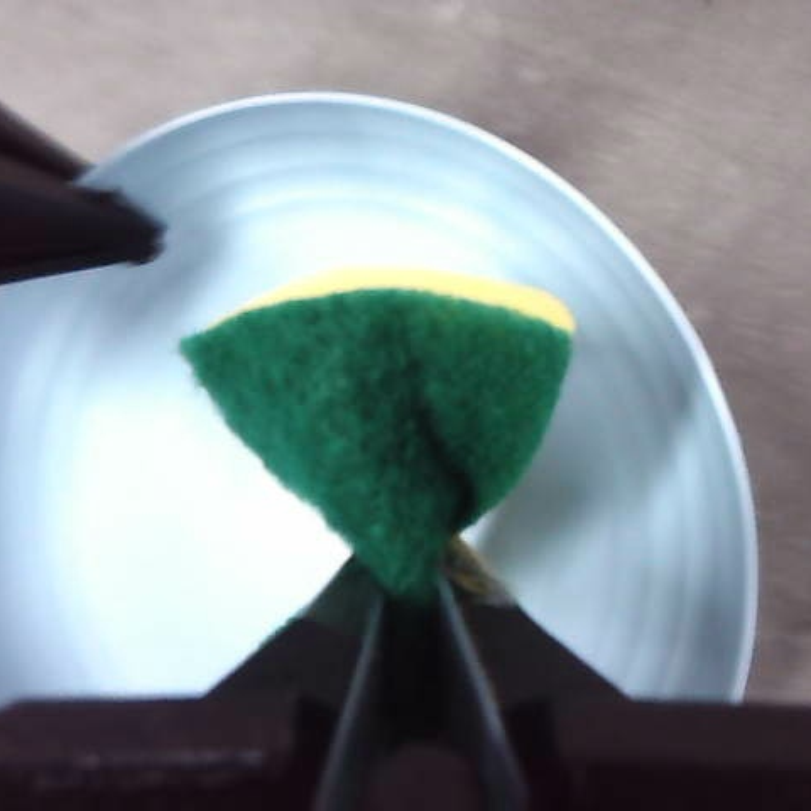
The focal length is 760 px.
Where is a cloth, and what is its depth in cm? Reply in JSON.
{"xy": [389, 414], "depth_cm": 10.8}
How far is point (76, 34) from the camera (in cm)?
48.2
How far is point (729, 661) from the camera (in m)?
0.18
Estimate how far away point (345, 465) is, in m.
0.11
